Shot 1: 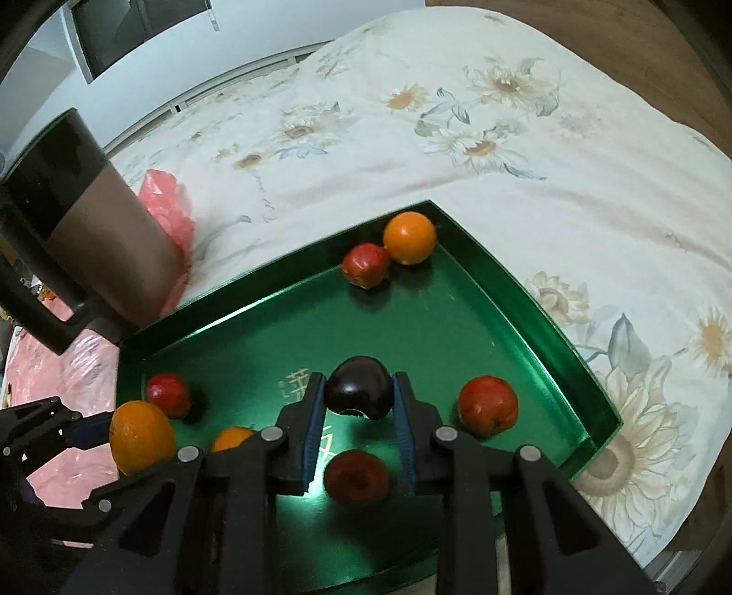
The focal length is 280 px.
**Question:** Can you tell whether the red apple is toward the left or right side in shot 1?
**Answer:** left

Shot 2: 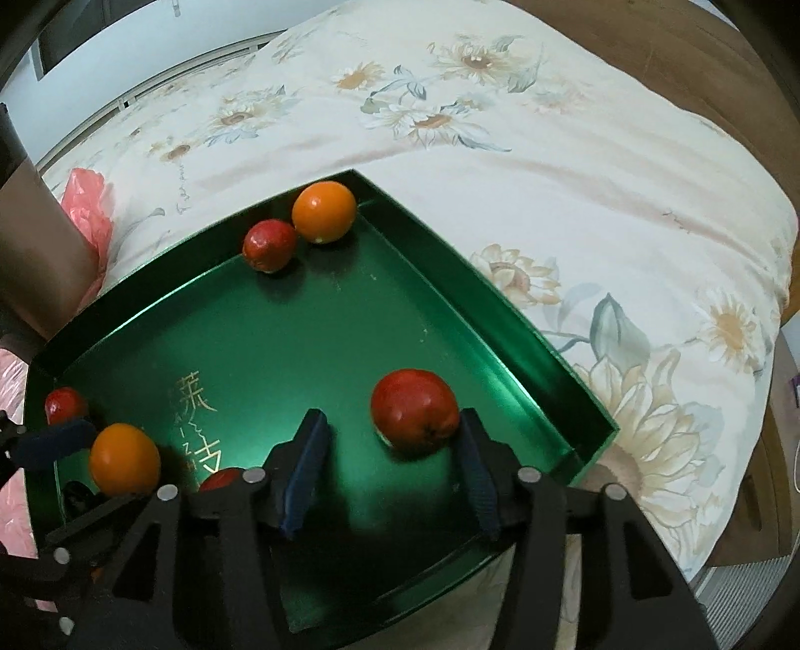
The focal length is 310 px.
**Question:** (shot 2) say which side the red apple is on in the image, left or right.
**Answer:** left

